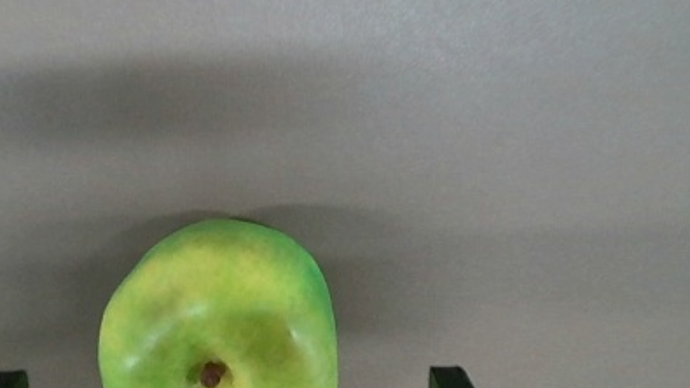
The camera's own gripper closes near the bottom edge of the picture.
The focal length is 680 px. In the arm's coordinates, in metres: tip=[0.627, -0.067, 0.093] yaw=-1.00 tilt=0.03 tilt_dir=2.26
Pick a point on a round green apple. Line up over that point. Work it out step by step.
Round green apple: pixel (219, 332)
Where the gripper would land: (240, 323)
Gap right in the image ≈ -0.007 m
Gap up in the image ≈ -0.003 m
Image right, in the arm's axes = (cos(yaw), sin(yaw)) = (cos(-1.00), sin(-1.00)) = (0.540, -0.841)
Image up, in the arm's axes = (-sin(yaw), cos(yaw)) = (0.841, 0.540)
Move = gap right × image right + gap up × image up = -0.007 × (0.540, -0.841) + (-0.003) × (0.841, 0.540) = (-0.006, 0.004) m
Target = tip + move = (0.627, -0.067) + (-0.006, 0.004) = (0.621, -0.063) m
Distance to move = √((-0.006)² + 0.004²) = 0.007 m
Lined up to begin with (within 0.02 m)? 0.007 < 0.02, so yes
